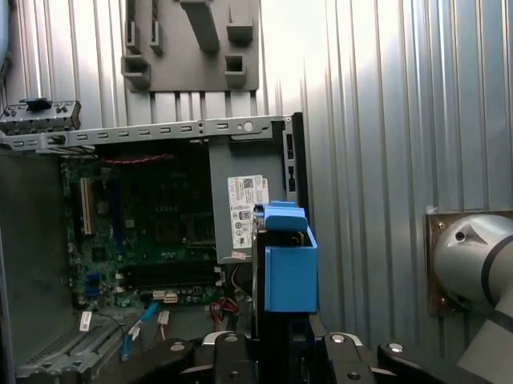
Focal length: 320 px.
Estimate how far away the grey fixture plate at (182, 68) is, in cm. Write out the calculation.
Real size ~ 19.8 cm
Opposite edges: (126, 46), (258, 46)
Apparent size = 258 - 126 = 132 px
Distance = focal length * real size / apparent size = 320 * 19.8 / 132 = 48.0 cm
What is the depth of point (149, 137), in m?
0.327
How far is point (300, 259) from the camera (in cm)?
11.7
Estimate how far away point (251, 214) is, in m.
0.343
